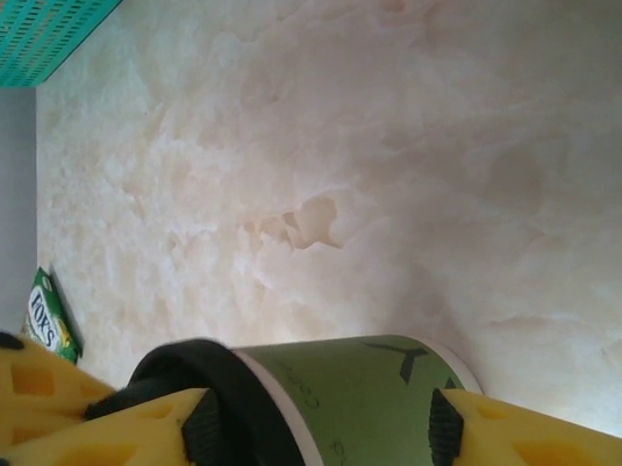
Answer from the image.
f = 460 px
sensor-to-spot at (401, 48) distance	8 inches
the spot at (185, 119) depth (from camera)	13 inches
depth to the spot at (537, 308)	6 inches
the spot at (21, 352) camera range	5 inches
far object the spot at (608, 329) vs the spot at (41, 101)	the spot at (41, 101)
the spot at (252, 123) depth from viewpoint	11 inches
